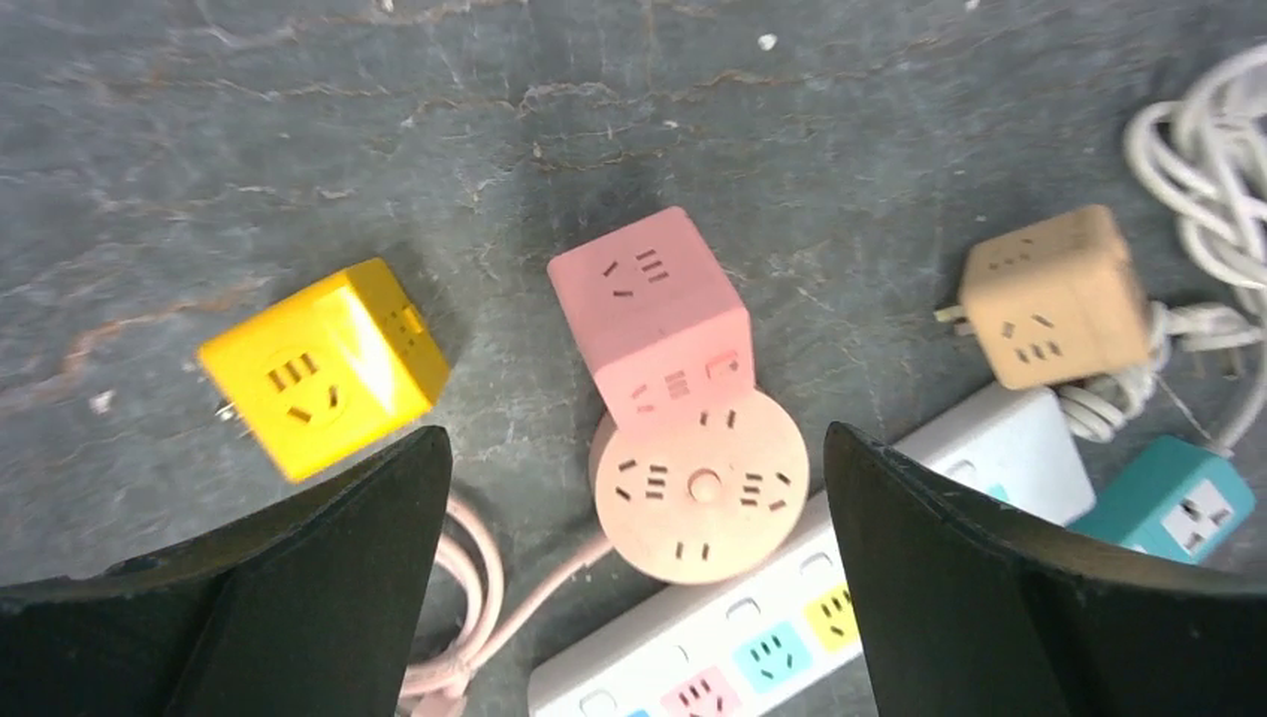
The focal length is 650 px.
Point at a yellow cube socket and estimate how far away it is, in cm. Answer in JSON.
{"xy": [327, 369], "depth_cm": 22.6}
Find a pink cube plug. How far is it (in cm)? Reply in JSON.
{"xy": [649, 298], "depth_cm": 23.4}
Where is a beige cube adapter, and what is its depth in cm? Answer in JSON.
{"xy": [1054, 302], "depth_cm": 26.3}
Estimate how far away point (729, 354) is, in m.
0.238
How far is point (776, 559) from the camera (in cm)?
30.9
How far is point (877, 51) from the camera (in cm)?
28.9
